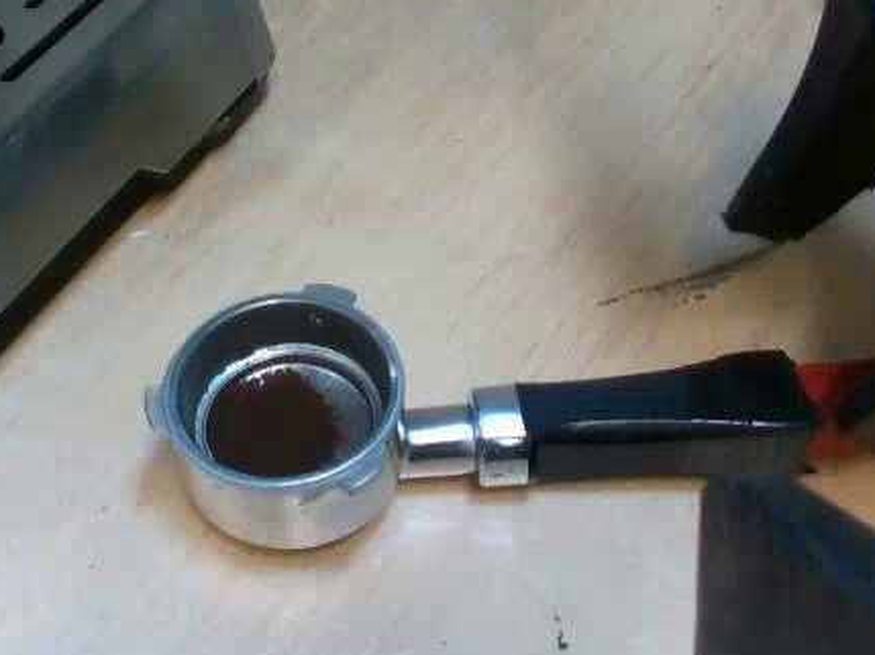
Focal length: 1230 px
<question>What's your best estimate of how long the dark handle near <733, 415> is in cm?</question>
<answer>About 7.0 centimeters, I think.</answer>
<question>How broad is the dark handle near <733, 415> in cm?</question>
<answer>That'd be about 2.6 centimeters.</answer>
